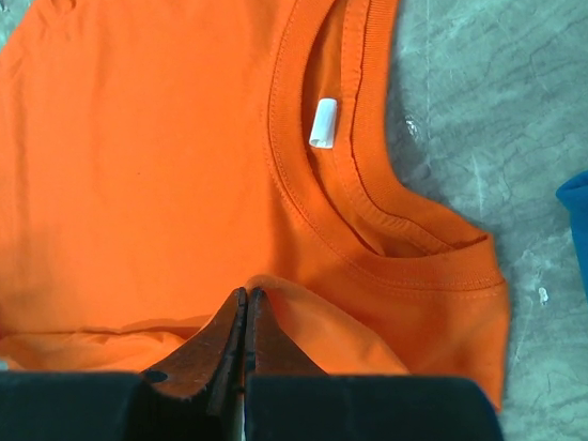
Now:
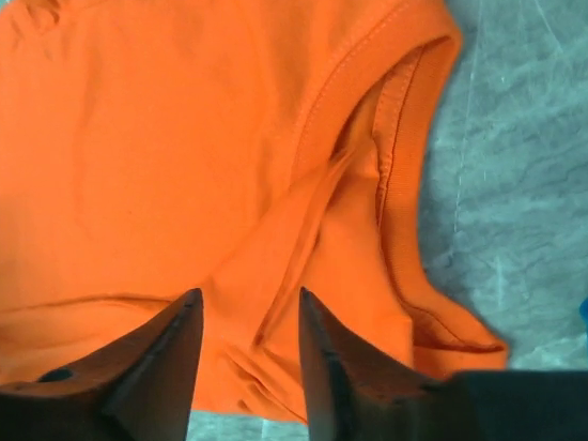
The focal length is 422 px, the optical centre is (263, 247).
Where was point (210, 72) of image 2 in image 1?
[198, 23]
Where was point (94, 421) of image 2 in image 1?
on the gripper
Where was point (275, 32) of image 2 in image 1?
out of view
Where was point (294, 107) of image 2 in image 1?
[269, 38]
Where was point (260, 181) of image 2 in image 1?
[245, 118]
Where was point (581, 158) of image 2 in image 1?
[542, 39]
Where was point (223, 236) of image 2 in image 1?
[219, 180]
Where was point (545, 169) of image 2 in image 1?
[508, 57]
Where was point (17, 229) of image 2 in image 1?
[47, 207]
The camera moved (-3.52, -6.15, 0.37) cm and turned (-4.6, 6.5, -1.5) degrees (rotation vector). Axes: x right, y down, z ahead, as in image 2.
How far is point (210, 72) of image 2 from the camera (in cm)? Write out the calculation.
Same point in image 1: (198, 23)
Lens distortion: small
Corrected for the turn = (198, 23) rotated by (4.6, -6.5, 1.5) degrees = (150, -31)
Shift in y = -31 − 72 = -103 px
Pixels from centre = -31 − 247 = -278 px
Depth = (focal length × move down − pixels from centre × move ahead) / shift = (422 × (-6.15) − (-278) × 0.37) / (-103) = (-2595.3 − (-102.86)) / (-103) = -2492.44 / (-103) = 24.2 cm
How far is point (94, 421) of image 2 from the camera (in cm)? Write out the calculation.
Same point in image 1: it moves with the camera, so can't triangulate
Depth ≈ 5.6 cm
